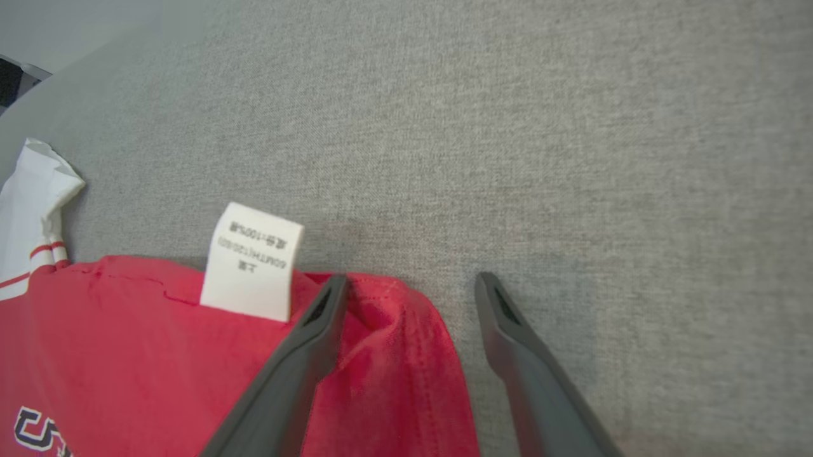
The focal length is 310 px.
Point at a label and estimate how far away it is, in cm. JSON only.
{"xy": [252, 260], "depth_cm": 8.4}
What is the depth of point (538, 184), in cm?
9.4
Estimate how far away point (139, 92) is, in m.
0.201
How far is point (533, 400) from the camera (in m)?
0.064
